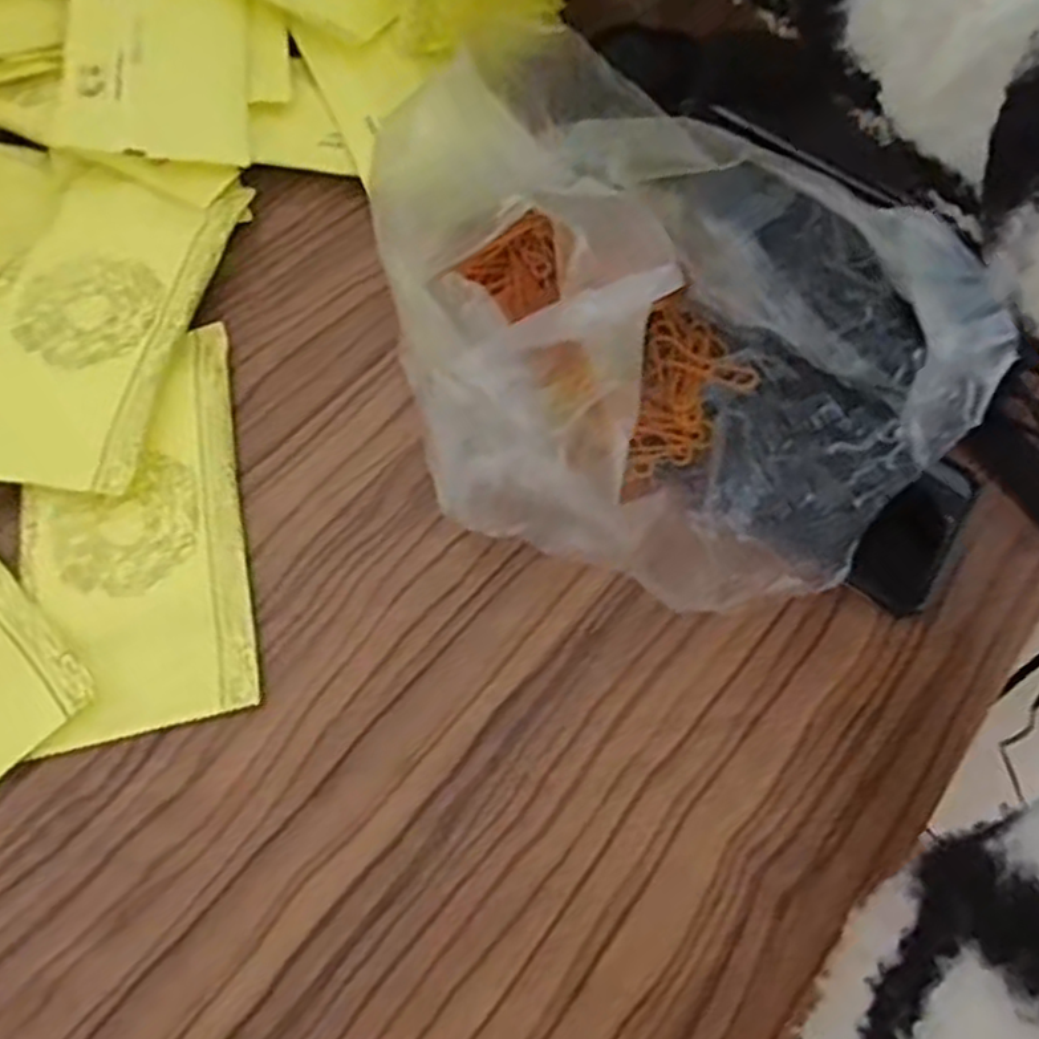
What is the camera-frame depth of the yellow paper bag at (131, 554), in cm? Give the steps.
Edge pixels: (191, 330), (229, 713)
True size across the view ≈ 15.6 cm
Size in pixels = √((229 - 191)² + (713 - 330)²) = 385 px
Focal length ≈ 910 px
Depth = focal length · true size / size in pixels = 910 · 15.6 / 385 = 36.9 cm
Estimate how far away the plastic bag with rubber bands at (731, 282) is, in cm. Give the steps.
Edge pixels: (383, 129), (976, 427)
True size across the view ≈ 25.4 cm
Size in pixels = √((976 - 383)² + (427 - 129)²) = 664 px
Depth = focal length · true size / size in pixels = 910 · 25.4 / 664 = 34.8 cm
